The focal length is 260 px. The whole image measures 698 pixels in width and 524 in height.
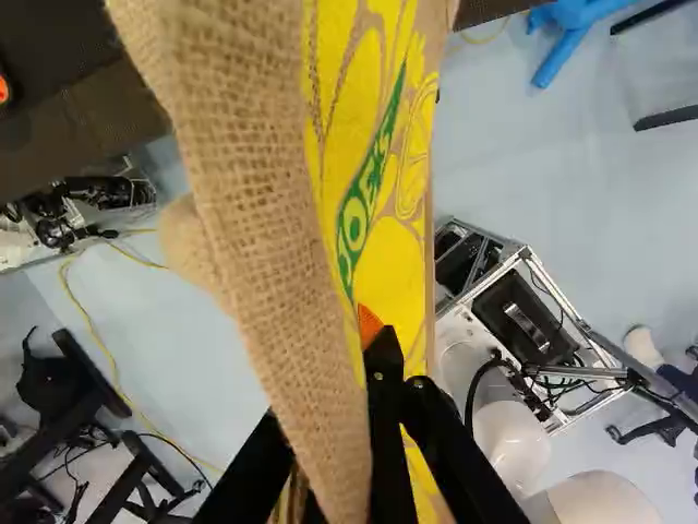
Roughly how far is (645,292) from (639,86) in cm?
83.5

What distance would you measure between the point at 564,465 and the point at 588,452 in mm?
149

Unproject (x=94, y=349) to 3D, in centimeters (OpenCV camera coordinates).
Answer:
(-132.7, 38.6, 127.0)

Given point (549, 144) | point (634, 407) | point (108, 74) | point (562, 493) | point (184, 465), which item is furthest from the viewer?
point (184, 465)

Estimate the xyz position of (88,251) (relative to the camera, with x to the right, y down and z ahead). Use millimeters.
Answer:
(-1153, -91, 1083)

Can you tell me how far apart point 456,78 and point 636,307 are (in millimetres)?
1268

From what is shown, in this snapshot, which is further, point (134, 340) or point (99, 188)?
point (134, 340)

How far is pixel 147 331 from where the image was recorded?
1224mm

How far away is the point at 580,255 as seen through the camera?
3.533ft

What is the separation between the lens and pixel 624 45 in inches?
32.54

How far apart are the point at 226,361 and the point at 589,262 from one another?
1.712 metres

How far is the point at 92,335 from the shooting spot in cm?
124.0

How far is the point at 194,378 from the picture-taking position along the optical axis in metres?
1.320

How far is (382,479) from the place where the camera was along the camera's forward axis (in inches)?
3.37

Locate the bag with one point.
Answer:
(256, 217)

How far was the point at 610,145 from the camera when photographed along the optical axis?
3.059 ft

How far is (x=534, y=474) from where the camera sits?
1.330 ft

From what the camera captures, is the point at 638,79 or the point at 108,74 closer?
the point at 108,74
